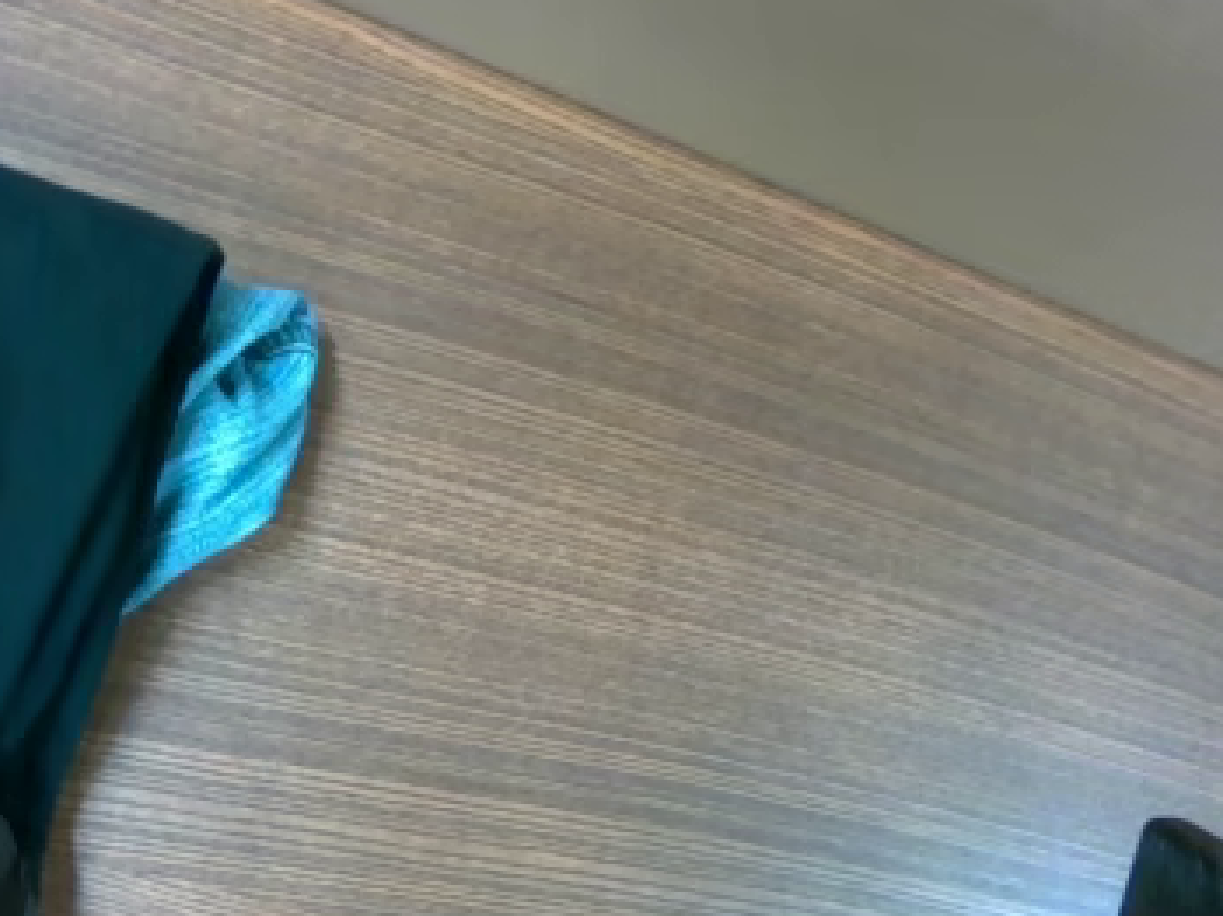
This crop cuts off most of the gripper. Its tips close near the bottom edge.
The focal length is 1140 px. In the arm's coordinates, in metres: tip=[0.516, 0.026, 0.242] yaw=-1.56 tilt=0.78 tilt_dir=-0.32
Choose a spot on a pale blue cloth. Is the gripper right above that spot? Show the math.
Pale blue cloth: at (239, 438)
Spot straight below the gripper: (308, 816)
Offset right in the picture ≈ -0.029 m
Offset up in the picture ≈ 0.100 m
Picture right, in the arm's axes = (cos(yaw), sin(yaw)) = (cos(-1.56), sin(-1.56)) = (0.011, -1.000)
Picture up, in the arm's axes = (-sin(yaw), cos(yaw)) = (1.000, 0.011)
Move = offset right × picture right + offset up × picture up = -0.029 × (0.011, -1.000) + 0.100 × (1.000, 0.011) = (0.100, 0.030) m
Target = tip + move = (0.516, 0.026) + (0.100, 0.030) = (0.616, 0.056) m
Distance to move = √(0.100² + 0.030²) = 0.104 m
Lined up (within 0.02 m)? 0.104 ≥ 0.02, so no
